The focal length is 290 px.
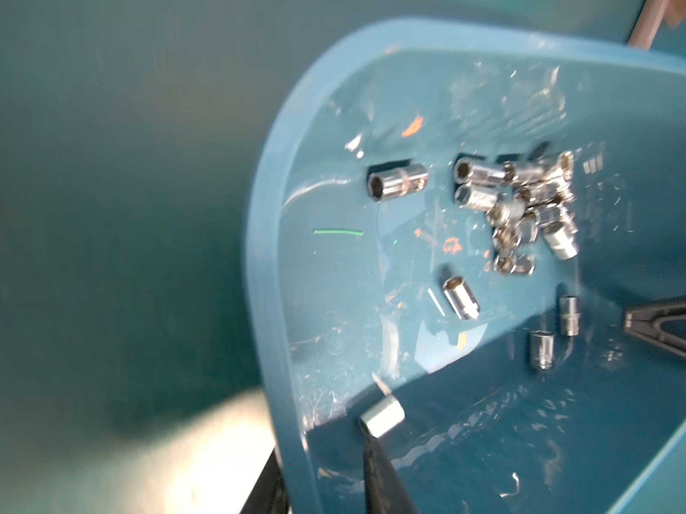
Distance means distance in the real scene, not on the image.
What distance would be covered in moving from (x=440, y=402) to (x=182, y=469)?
4.86 inches

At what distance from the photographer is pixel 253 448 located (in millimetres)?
112

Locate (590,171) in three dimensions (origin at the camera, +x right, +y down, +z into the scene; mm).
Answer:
(153, -49, 189)

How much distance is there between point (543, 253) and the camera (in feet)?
0.648

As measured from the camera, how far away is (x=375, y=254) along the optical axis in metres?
0.135

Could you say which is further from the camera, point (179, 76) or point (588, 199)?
point (588, 199)

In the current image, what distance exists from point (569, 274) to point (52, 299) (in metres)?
0.281

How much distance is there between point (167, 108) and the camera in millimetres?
94

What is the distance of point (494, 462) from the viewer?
140 mm

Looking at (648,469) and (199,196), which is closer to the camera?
(199,196)

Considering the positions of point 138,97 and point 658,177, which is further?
point 658,177

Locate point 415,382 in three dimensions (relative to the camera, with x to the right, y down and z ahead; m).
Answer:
(0.037, 0.061, 0.148)

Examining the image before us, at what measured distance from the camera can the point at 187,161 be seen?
0.097 meters

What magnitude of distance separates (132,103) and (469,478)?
0.193 metres

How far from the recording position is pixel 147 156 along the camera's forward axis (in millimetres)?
92

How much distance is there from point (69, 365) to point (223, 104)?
0.309ft

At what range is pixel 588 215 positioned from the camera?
202 millimetres
